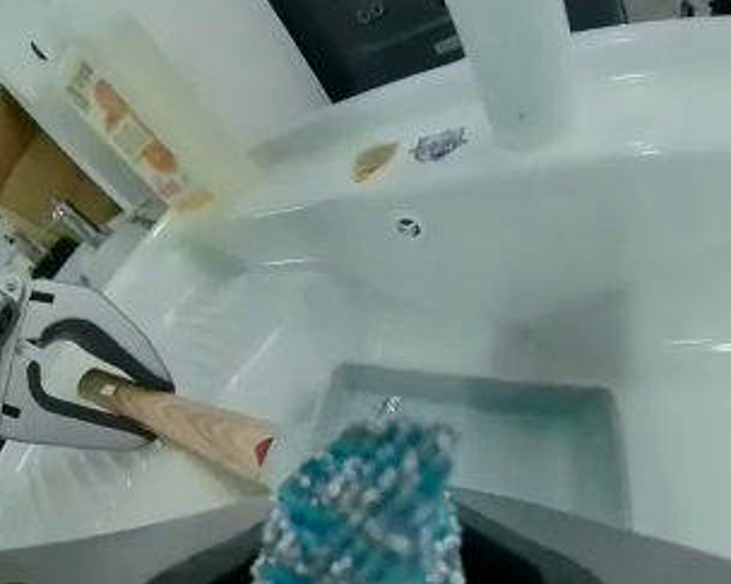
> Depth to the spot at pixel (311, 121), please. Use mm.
roughly 324 millimeters
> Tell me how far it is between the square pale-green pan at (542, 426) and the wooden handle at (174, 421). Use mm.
roughly 245 millimeters
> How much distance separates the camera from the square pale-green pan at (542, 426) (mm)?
roughly 222 millimeters
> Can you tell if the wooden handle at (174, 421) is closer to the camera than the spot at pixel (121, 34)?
yes
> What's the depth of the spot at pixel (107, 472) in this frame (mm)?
roughly 221 millimeters
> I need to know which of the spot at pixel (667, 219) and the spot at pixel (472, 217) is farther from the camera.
the spot at pixel (472, 217)
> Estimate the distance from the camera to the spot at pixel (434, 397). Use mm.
roughly 267 millimeters
